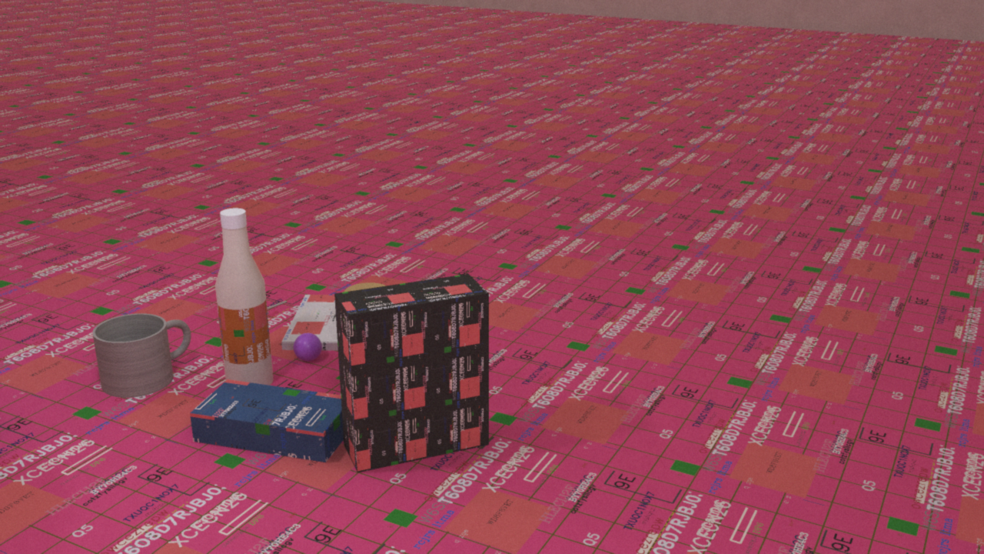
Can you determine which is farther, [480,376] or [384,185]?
[384,185]

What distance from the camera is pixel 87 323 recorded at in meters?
1.458

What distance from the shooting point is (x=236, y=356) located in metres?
1.244

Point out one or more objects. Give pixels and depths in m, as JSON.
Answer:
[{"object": "mug", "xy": [138, 357], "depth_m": 1.235}]

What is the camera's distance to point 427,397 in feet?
3.580

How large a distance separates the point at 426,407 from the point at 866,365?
62.5cm

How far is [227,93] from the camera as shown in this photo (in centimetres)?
301.2

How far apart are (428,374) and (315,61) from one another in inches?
104.56

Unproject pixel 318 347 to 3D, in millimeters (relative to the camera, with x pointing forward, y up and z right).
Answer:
(1332, -94, -233)

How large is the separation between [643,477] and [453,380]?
0.765ft

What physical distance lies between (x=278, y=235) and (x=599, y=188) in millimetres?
684

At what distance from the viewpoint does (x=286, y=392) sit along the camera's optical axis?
1.183m

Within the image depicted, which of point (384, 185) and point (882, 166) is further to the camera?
point (882, 166)

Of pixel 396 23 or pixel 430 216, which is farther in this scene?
pixel 396 23

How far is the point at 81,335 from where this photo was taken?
1.421 meters

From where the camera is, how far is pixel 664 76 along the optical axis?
3.275m

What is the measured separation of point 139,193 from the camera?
205.8 cm

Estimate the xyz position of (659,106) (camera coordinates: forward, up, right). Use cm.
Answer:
(284.5, 48.8, 48.1)
